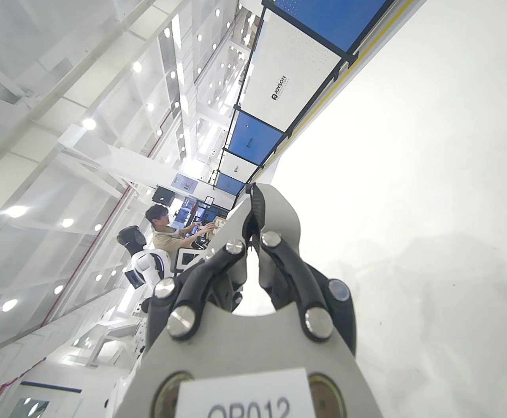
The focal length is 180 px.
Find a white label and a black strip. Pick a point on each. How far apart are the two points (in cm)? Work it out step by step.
White label: pixel (280, 394), depth ≈ 4.4 cm
Black strip: pixel (236, 106), depth ≈ 306.3 cm
Difference across the image ≈ 167.4 cm
Depth difference = 306.3 - 4.4 = 301.9 cm
Distance = √(difference across the image² + depth difference²) = √(167.4² + 301.9²) = 345.2 cm
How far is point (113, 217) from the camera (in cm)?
534.3
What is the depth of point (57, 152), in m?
3.746
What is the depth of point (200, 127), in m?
6.137
